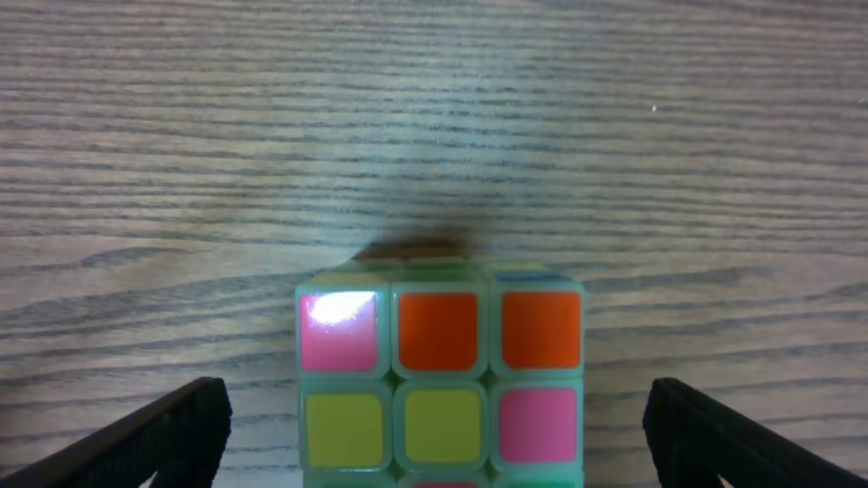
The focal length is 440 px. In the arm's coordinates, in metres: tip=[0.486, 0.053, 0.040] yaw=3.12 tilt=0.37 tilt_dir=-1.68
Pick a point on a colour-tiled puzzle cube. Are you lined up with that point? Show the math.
Colour-tiled puzzle cube: at (441, 344)
Where the gripper would land: (429, 403)
Gap right in the image ≈ 0.002 m
Gap up in the image ≈ 0.016 m
Image right, in the arm's axes = (cos(yaw), sin(yaw)) = (cos(3.12), sin(3.12)) = (-1.000, 0.022)
Image up, in the arm's axes = (-sin(yaw), cos(yaw)) = (-0.022, -1.000)
Move = gap right * image right + gap up * image up = 0.002 * (-1.000, 0.022) + 0.016 * (-0.022, -1.000) = (-0.002, -0.016) m
Target = tip + move = (0.486, 0.053) + (-0.002, -0.016) = (0.484, 0.037) m
Length of the move = sqrt((-0.002)^2 + (-0.016)^2) = 0.016 m
Lined up (within 0.02 m)? 0.016 < 0.02, so yes
